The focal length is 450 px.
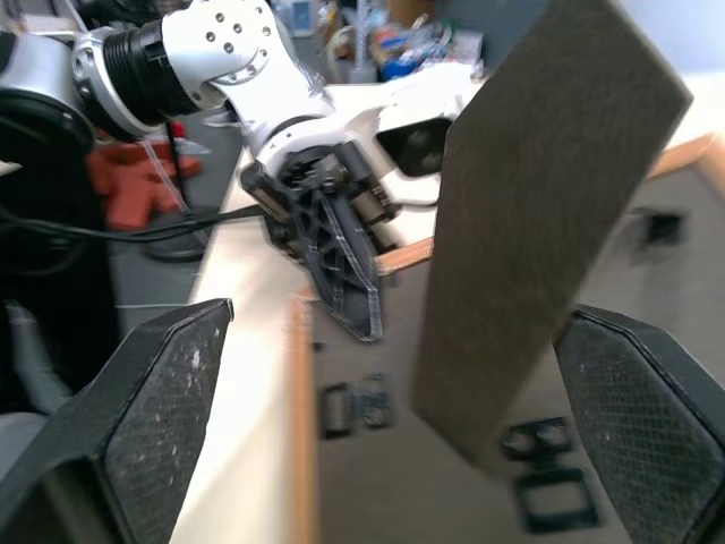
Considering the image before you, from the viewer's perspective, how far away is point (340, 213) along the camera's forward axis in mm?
195

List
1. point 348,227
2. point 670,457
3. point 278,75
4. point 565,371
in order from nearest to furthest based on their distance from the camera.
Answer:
point 670,457 < point 565,371 < point 348,227 < point 278,75

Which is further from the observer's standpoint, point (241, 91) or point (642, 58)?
point (241, 91)

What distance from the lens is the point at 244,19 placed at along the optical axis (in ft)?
0.82

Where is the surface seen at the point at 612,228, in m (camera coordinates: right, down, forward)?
(0.046, -0.008, 0.080)

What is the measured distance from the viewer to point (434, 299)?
11.6 cm

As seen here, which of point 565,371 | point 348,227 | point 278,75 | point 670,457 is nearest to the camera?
point 670,457

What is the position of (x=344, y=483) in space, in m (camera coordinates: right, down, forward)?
(-0.004, 0.067, 0.140)

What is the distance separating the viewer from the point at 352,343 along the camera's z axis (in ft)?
0.55

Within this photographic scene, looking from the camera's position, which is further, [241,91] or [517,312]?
[241,91]

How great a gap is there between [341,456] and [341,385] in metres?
0.02

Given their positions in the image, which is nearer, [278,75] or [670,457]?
[670,457]

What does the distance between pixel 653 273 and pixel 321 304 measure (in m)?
0.12

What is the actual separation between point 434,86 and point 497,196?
13.7 cm

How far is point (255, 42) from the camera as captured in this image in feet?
0.83

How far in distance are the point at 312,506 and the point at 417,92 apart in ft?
0.58

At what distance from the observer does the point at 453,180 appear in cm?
9.9

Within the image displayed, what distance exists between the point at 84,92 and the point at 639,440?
1.044 ft

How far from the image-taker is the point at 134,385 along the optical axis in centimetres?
6.2

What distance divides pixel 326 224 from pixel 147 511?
0.14m

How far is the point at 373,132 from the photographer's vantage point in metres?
0.22

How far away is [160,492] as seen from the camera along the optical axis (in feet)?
0.22

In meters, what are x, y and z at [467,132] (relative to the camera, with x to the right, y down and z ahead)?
(0.023, -0.029, 0.094)
